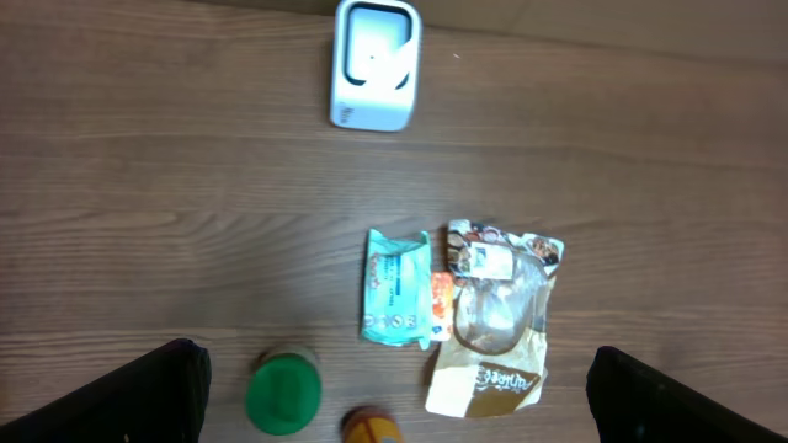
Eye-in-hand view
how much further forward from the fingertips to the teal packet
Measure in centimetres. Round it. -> About 29 centimetres.
